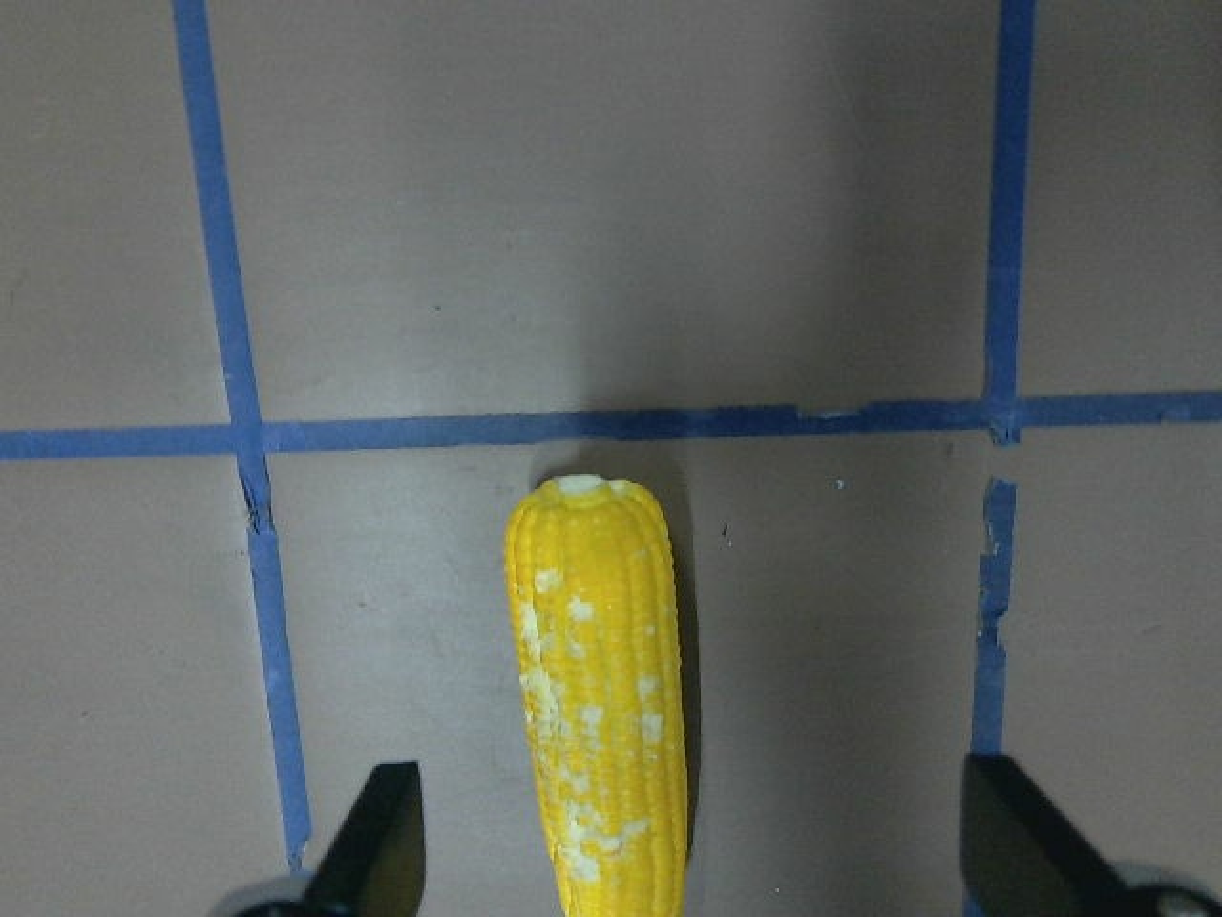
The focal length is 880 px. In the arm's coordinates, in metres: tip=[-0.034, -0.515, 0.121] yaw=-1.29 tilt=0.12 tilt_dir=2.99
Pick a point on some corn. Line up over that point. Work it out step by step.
Corn: at (587, 545)
Going straight down, the gripper lands at: (674, 585)
Error right in the picture ≈ -0.025 m
Error up in the picture ≈ 0.015 m
Picture right, in the arm's axes = (cos(yaw), sin(yaw)) = (cos(-1.29), sin(-1.29)) = (0.277, -0.961)
Picture up, in the arm's axes = (-sin(yaw), cos(yaw)) = (0.961, 0.277)
Move = error right * picture right + error up * picture up = -0.025 * (0.277, -0.961) + 0.015 * (0.961, 0.277) = (0.007, 0.028) m
Goal = tip + move = (-0.034, -0.515) + (0.007, 0.028) = (-0.027, -0.487) m
Distance to move = sqrt(0.007^2 + 0.028^2) = 0.029 m
Lined up before moving (within 0.02 m)? 0.029 >= 0.02, so no
